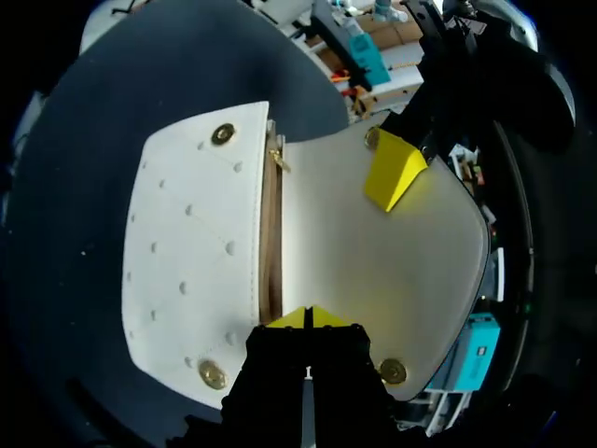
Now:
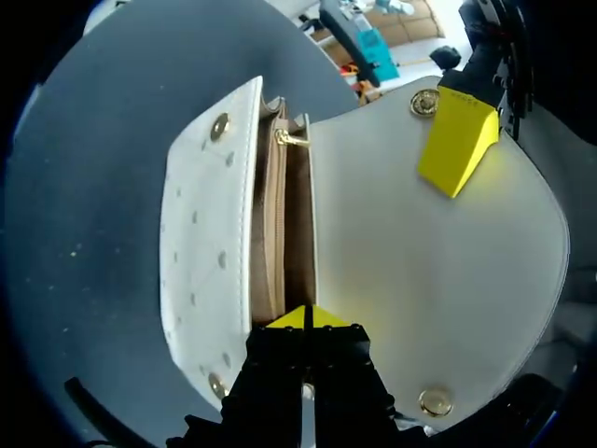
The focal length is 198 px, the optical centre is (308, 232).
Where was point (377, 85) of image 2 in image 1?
[369, 89]
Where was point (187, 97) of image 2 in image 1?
[188, 110]
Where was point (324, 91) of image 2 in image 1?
[315, 99]
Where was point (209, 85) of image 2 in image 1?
[207, 98]
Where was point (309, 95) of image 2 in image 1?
[301, 104]
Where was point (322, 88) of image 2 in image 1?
[313, 96]
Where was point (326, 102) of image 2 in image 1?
[318, 110]
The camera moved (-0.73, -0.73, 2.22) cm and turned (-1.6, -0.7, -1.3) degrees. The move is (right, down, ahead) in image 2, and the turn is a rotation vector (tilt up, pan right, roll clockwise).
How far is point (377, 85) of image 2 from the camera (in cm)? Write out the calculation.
Match in image 1: (369, 89)
Lens distortion: too large to triangulate
Depth ~ 103.7 cm
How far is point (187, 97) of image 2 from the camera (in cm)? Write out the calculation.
Match in image 1: (188, 110)
Lens distortion: too large to triangulate
Depth ~ 16.1 cm
